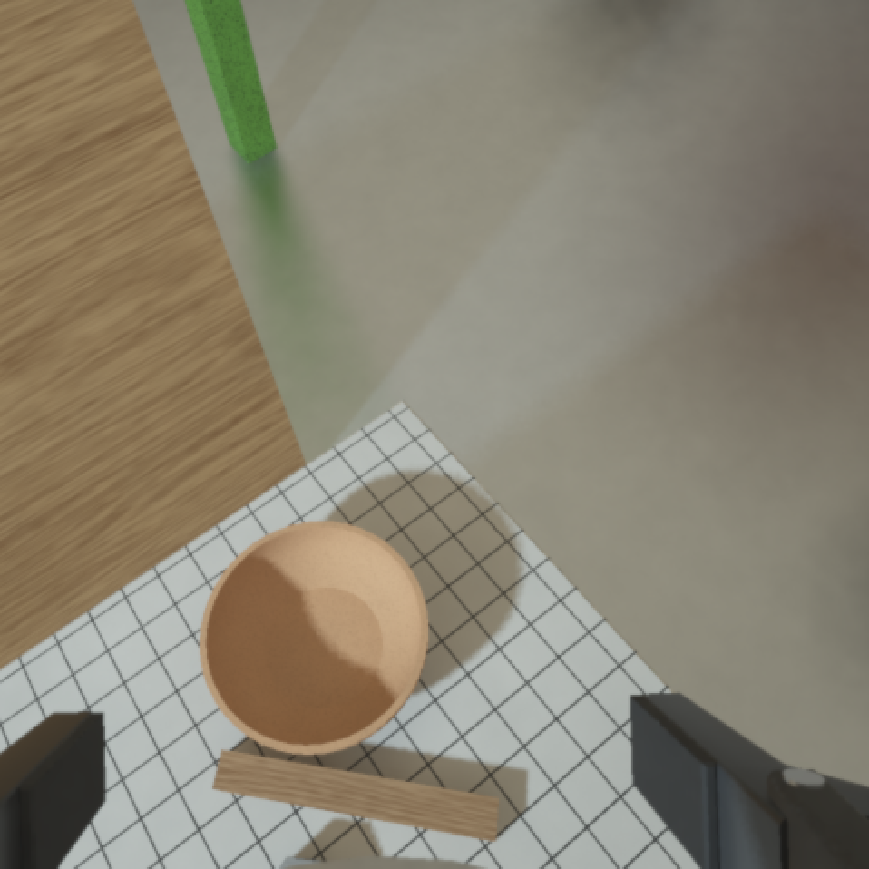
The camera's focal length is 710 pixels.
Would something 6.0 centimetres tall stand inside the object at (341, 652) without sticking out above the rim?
nope

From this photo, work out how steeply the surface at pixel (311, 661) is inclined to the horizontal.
0°

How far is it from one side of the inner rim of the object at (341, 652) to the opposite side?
11.2 centimetres

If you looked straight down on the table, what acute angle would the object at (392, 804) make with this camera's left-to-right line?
7°

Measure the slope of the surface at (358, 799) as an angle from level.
0°

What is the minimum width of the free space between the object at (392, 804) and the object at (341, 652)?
1.1 centimetres

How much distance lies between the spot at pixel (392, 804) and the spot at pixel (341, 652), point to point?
8.1 centimetres

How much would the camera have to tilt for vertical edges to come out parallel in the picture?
60°

